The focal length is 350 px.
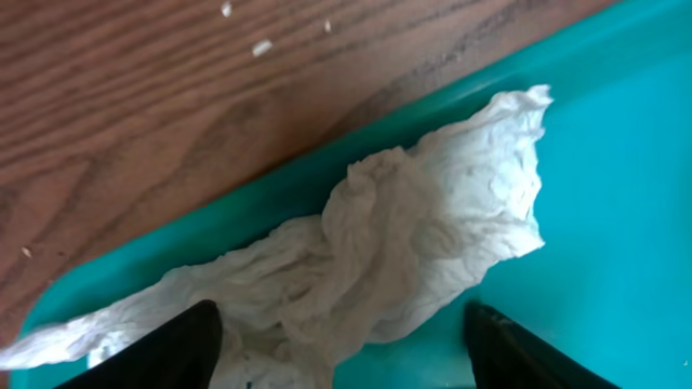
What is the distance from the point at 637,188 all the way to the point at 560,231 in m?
0.021

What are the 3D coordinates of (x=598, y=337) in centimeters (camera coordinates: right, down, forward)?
(6.8, 3.8, 9.4)

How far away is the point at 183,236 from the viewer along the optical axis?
98 mm

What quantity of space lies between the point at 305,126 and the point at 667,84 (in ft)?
0.293

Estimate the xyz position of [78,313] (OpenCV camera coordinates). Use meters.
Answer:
(-0.078, 0.034, 0.101)

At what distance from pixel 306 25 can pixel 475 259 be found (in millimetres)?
74

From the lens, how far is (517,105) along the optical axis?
3.12 inches

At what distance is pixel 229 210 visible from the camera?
0.097 metres

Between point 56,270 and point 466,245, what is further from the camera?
point 56,270

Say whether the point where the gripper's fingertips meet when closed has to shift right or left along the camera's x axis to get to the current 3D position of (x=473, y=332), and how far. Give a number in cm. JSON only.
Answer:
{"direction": "right", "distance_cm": 3.5}

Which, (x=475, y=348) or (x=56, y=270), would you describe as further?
(x=56, y=270)

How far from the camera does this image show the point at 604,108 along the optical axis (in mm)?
85

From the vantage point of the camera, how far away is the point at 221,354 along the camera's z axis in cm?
9.4

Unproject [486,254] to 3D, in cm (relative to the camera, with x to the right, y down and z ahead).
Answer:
(3.2, 1.4, 8.1)

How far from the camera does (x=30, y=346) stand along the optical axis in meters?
0.095

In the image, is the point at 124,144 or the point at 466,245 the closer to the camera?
the point at 466,245

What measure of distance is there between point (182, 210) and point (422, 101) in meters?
0.076

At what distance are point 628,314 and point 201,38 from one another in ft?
0.452

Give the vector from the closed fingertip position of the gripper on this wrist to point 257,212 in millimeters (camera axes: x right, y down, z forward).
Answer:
(-23, -29, 0)

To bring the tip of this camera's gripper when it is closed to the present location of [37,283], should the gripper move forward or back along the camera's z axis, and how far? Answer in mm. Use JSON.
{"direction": "forward", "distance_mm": 21}

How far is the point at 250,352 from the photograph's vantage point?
0.306ft

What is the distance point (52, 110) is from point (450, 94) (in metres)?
0.116

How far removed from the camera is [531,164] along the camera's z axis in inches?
3.23

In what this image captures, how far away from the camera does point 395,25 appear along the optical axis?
91 mm

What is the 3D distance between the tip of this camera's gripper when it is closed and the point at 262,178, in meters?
0.044
